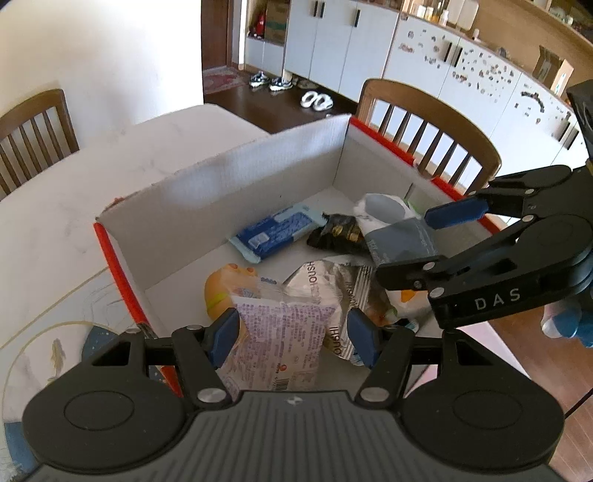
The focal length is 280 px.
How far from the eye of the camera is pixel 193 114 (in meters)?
0.456

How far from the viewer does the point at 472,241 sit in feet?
0.770

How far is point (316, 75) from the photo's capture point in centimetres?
199.3

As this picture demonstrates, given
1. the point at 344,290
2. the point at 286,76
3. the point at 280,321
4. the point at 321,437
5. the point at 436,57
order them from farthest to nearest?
the point at 286,76, the point at 436,57, the point at 344,290, the point at 280,321, the point at 321,437

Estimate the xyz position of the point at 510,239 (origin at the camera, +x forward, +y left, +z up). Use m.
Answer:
(0.103, -0.104, 0.003)

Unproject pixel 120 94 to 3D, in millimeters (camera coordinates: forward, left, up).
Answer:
(815, 695, 604)

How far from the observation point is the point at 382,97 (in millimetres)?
684

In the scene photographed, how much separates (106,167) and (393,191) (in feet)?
1.363

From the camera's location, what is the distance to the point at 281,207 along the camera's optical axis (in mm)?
319

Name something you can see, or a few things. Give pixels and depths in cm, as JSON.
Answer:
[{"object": "purple printed pouch", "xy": [282, 334], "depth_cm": 16.0}]

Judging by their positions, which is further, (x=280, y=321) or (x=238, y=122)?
(x=238, y=122)

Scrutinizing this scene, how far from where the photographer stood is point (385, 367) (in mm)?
70

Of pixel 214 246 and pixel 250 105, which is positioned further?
pixel 250 105

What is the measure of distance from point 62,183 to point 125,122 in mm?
807

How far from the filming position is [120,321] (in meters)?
0.225

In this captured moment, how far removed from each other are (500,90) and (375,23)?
3.010 feet

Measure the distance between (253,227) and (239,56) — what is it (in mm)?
2999

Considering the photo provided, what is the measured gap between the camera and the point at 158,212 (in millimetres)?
199
